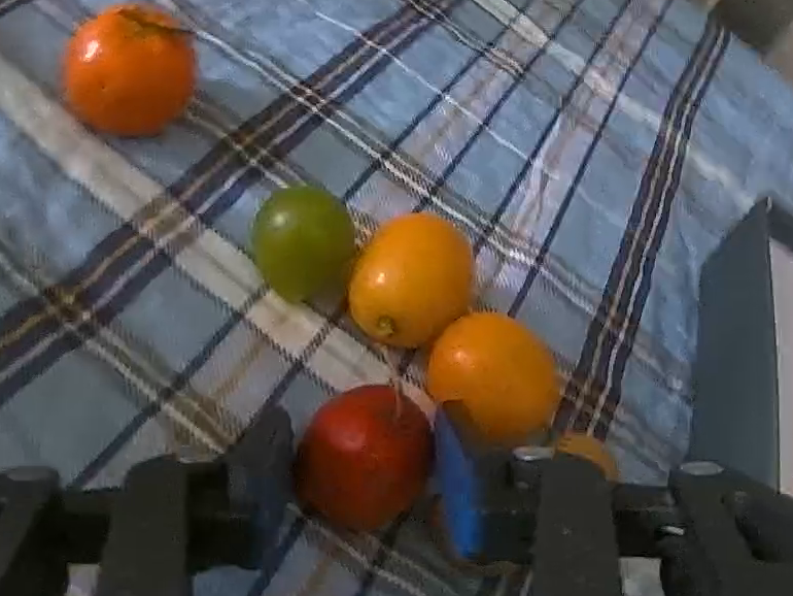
**Question:** Taking horizontal pixel position as a number rising toward the right, does the bigger orange near (130, 67) score lower than the green fruit near (303, 240)?
**Answer:** yes

**Question:** If the camera swivels sideways, in which direction, right or left, is the white-lined box near (737, 346) lost before it is ever centred?
**Answer:** left

**Question:** A pointer held at the green fruit near (303, 240) should indicate the bigger orange near (130, 67). Which way in the image does it aim horizontally, left or right?
**Answer:** left

**Question:** After exchanging the two side halves of this picture, would the left half contain the part of the white-lined box near (737, 346)?
**Answer:** yes

